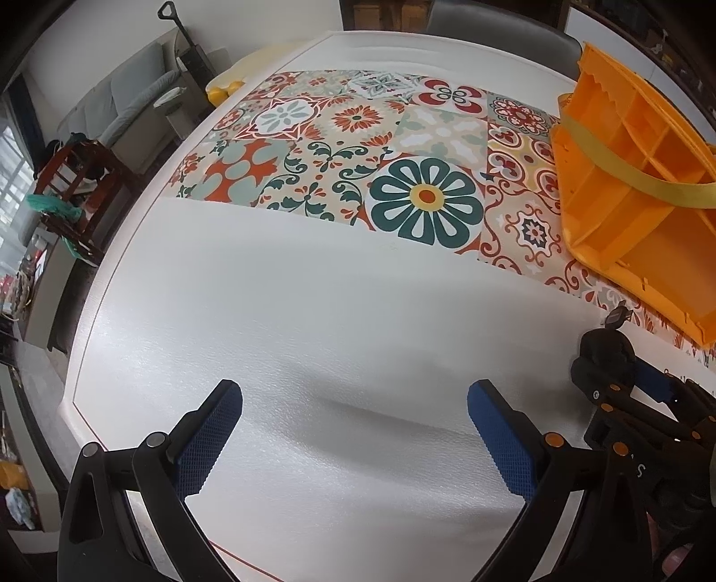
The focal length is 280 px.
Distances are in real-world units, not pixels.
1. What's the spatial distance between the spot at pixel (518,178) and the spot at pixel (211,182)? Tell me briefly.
Best guess: 29.7 centimeters.
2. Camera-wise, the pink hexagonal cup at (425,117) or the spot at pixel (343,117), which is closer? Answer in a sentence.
I don't see the pink hexagonal cup anywhere in the frame.
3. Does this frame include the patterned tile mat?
Yes.
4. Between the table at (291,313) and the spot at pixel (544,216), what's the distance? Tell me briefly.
About 21.7 centimeters.
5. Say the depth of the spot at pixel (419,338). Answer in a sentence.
The depth is 16.3 centimeters.
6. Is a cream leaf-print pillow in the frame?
No.
